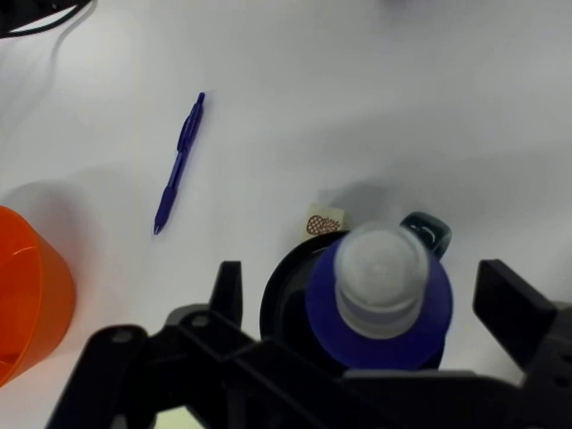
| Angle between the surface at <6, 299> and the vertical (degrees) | 84 |
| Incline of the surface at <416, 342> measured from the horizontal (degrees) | 31 |
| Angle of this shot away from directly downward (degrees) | 24 |
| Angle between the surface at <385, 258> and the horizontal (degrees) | 13 |
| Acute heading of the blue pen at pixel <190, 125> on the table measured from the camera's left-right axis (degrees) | 74 |
